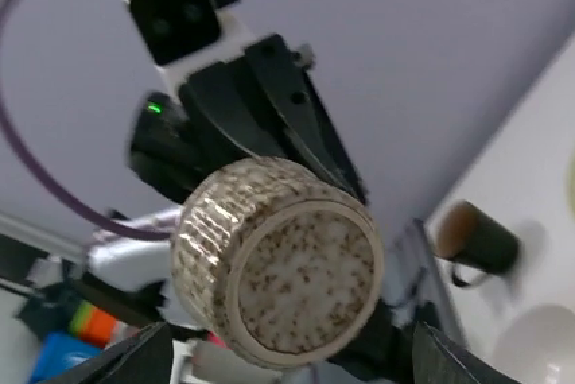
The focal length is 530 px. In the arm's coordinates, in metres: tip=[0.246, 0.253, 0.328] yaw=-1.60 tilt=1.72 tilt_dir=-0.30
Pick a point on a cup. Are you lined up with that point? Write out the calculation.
Cup: pixel (276, 255)
Where the gripper would land, going straight down: right of the image
Gap right in the image ~ 0.006 m (measured in the arm's xy plane; from this camera angle, the point appears left of the landing spot)
Gap up in the image ~ 0.027 m
Image right, in the arm's axes = (cos(yaw), sin(yaw)) = (cos(-1.60), sin(-1.60)) = (-0.029, -1.000)
Image up, in the arm's axes = (-sin(yaw), cos(yaw)) = (1.000, -0.029)
Move = gap right * image right + gap up * image up = 0.006 * (-0.029, -1.000) + 0.027 * (1.000, -0.029) = (0.027, -0.007) m
Goal = tip + move = (0.246, 0.253) + (0.027, -0.007) = (0.273, 0.246) m
Distance to move = sqrt(0.027**2 + (-0.007)**2) = 0.028 m
Lined up (within 0.02 m)? 0.028 >= 0.02, so no
